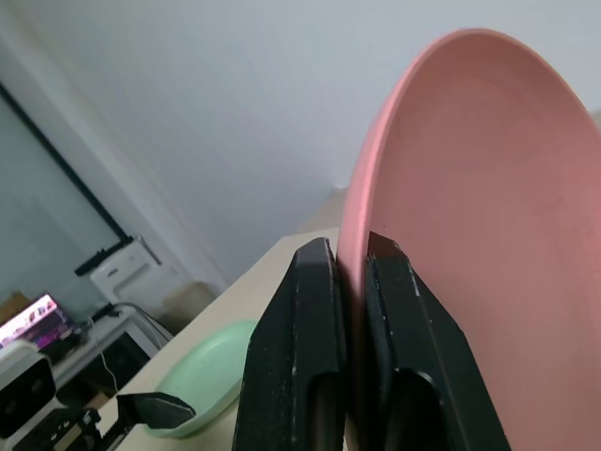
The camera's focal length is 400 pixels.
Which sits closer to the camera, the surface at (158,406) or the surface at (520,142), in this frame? the surface at (520,142)
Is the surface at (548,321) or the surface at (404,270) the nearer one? the surface at (404,270)
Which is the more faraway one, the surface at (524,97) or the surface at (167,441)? the surface at (167,441)
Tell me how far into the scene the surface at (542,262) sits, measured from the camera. approximately 17.1 centimetres
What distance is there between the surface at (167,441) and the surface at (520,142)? approximately 50.1 centimetres
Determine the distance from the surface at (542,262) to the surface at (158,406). approximately 27.7 centimetres
